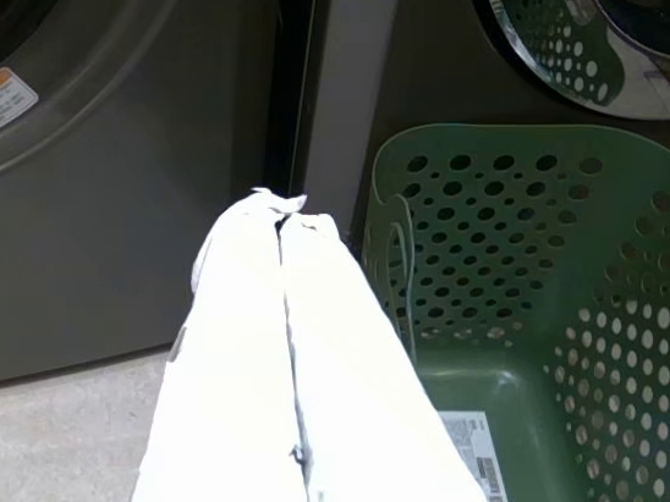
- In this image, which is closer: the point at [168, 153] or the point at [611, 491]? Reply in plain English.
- That's the point at [168, 153].
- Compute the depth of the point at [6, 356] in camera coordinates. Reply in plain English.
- 77.3cm or so.
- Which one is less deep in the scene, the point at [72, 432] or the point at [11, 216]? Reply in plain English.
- The point at [11, 216] is nearer.
